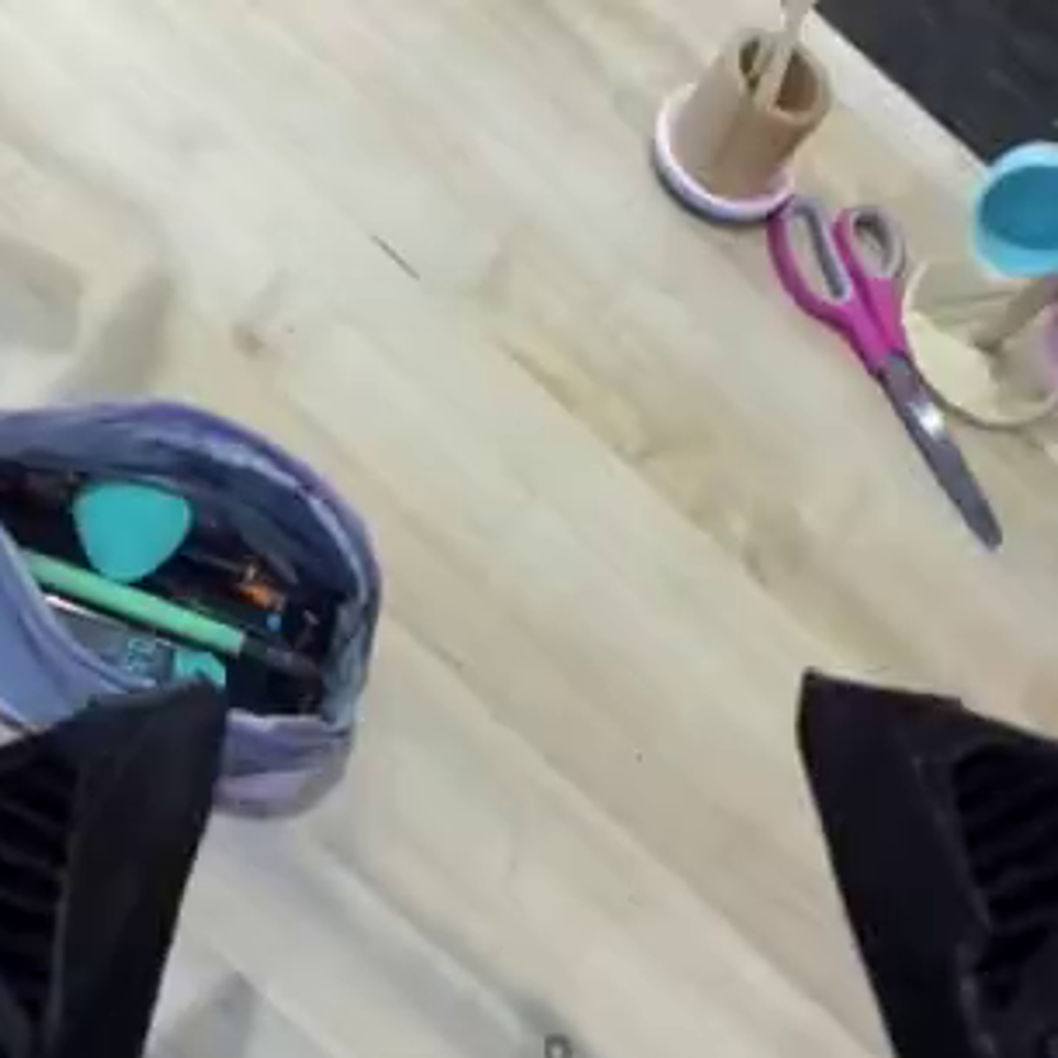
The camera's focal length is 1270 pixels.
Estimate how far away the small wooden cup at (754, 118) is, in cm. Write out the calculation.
True span: about 5.5 cm
Opposite edges: (699, 82), (795, 146)
Span in the image = sqrt((795 - 699)^2 + (146 - 82)^2) = 115 px
Depth = focal length * true span / span in the image = 1270 * 5.5 / 115 = 60.7 cm
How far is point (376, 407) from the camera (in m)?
0.566
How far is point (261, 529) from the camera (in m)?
0.471
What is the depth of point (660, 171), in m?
0.652
